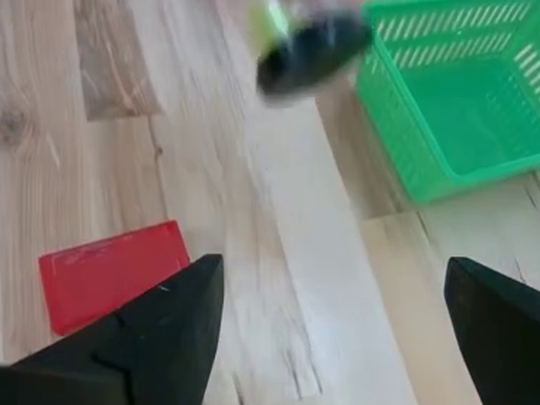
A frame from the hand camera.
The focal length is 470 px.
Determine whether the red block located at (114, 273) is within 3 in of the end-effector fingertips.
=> no
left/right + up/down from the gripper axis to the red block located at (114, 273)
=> 3.5 in left / 1.9 in down
